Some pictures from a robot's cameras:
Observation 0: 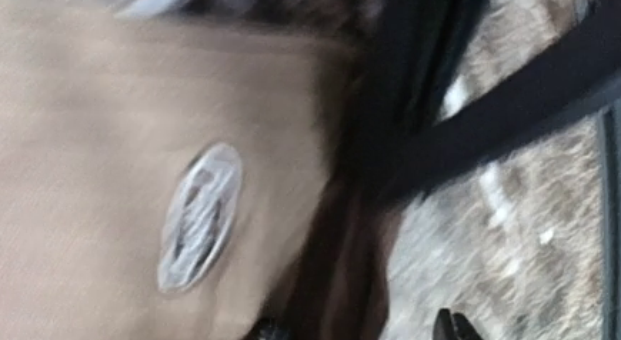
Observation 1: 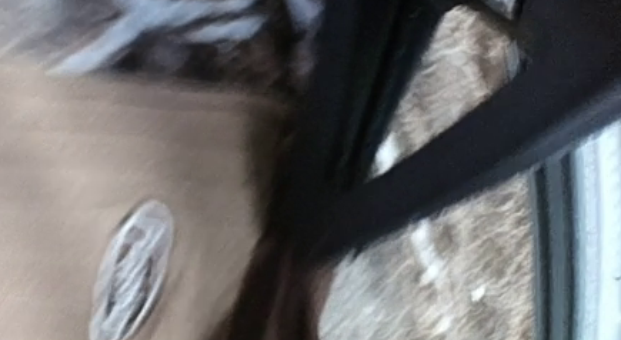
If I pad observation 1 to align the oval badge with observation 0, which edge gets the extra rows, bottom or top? Bottom.
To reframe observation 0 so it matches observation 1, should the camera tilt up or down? Up.
